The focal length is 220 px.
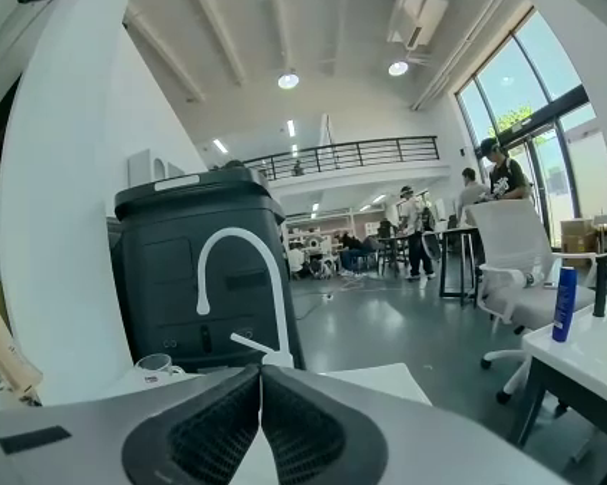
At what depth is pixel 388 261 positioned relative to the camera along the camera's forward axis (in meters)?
4.417

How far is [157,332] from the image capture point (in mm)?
530

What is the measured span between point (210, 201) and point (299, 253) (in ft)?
11.873

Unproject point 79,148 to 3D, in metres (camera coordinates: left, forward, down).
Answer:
(0.598, 0.383, -0.283)

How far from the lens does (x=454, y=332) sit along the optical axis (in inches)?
59.74

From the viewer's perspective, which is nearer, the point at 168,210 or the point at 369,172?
the point at 168,210

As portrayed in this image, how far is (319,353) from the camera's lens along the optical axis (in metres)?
1.593

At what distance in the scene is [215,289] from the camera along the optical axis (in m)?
0.572

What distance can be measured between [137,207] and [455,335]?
210.3 centimetres

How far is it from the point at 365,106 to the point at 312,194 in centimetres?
285.0

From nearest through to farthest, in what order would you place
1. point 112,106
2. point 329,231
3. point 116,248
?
point 116,248
point 112,106
point 329,231

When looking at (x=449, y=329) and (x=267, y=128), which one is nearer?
(x=449, y=329)

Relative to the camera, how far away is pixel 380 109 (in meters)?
5.499

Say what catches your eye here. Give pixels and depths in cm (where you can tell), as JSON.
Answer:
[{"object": "blue bottle", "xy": [567, 302]}, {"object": "white faucet", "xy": [276, 283], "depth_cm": 34.5}, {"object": "small cup", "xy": [154, 363]}, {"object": "dark cabinet", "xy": [188, 271], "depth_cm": 55.6}]

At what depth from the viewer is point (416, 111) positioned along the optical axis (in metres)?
5.522

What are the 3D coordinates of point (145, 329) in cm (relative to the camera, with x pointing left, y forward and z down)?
(48.3, 52.6, 26.9)

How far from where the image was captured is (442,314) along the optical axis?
6.221 feet

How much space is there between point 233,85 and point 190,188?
635.7cm
